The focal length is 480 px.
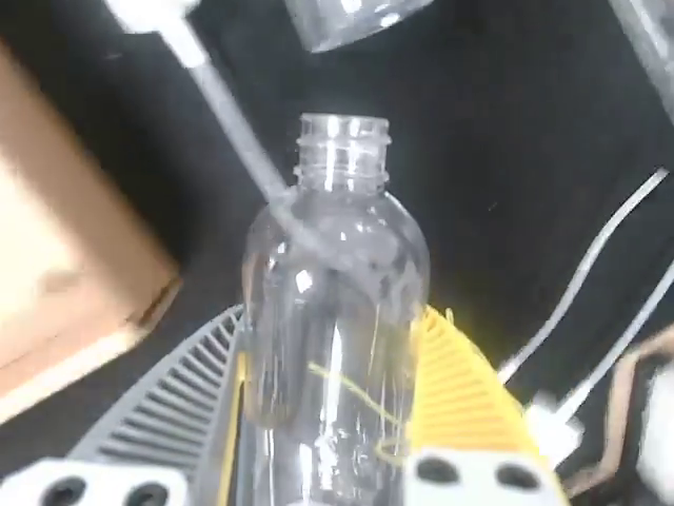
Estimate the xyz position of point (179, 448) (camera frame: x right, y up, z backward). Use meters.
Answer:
(-0.025, -0.035, -0.084)

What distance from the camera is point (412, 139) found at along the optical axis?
0.18 meters

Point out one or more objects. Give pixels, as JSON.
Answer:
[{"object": "uncapped clear bottle", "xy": [332, 306]}]

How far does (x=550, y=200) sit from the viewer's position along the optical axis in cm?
18.4

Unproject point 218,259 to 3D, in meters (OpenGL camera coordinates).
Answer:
(-0.043, -0.005, -0.191)

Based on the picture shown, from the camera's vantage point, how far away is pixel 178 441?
8.5 centimetres

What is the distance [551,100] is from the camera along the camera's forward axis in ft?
0.57

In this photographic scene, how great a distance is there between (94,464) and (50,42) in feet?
0.50

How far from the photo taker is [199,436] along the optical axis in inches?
3.44

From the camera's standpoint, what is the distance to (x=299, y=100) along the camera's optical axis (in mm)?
173

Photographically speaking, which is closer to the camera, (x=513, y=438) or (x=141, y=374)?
(x=513, y=438)

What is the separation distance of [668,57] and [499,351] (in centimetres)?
12.6

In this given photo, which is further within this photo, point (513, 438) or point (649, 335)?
point (649, 335)

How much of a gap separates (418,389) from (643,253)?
140 millimetres

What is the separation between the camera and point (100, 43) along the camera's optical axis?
0.553ft

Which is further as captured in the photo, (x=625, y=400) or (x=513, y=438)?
(x=625, y=400)

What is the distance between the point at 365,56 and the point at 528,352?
0.446 feet

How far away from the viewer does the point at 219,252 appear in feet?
0.62
